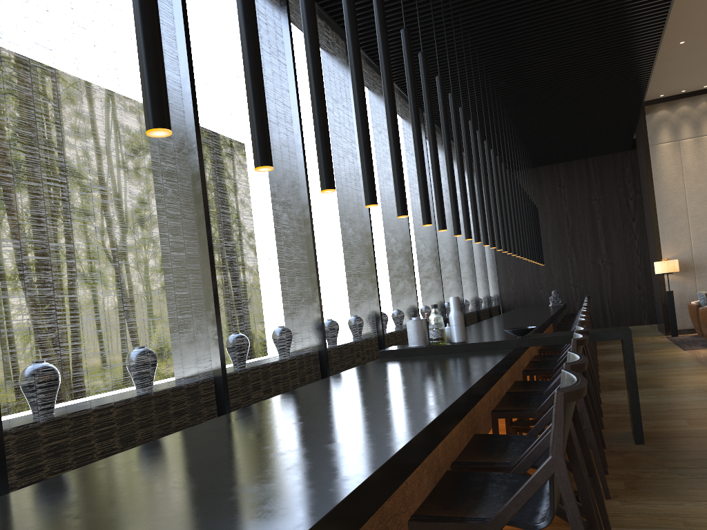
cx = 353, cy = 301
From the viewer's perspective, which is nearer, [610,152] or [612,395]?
[612,395]

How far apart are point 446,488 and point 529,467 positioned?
12.3 inches

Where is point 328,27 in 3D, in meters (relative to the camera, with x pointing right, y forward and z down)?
(-0.24, 6.09, -2.72)

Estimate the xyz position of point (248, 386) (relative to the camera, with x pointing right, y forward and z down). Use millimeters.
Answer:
(-686, 4009, 557)

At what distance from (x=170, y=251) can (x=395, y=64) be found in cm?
489

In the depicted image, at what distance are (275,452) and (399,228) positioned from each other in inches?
236

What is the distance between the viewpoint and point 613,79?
8.69m

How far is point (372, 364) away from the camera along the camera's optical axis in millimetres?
4256

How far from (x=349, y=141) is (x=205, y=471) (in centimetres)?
505

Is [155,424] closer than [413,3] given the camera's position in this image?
Yes

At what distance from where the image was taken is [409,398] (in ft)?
8.49

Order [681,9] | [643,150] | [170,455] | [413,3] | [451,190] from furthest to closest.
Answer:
[643,150] → [681,9] → [413,3] → [451,190] → [170,455]

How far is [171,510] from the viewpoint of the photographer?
4.51 ft

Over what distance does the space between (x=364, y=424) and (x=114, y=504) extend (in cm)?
90

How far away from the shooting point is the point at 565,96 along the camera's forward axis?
367 inches

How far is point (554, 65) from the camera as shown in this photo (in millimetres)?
7898

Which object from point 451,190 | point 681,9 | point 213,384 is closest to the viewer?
point 213,384

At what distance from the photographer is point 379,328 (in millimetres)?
6422

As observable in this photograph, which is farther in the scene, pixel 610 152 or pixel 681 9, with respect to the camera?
pixel 610 152

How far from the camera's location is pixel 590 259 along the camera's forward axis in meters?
14.1

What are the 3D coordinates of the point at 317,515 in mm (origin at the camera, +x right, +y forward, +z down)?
(-72, 1232, 431)

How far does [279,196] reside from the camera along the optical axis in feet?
15.4

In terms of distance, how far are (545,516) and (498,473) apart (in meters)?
0.40
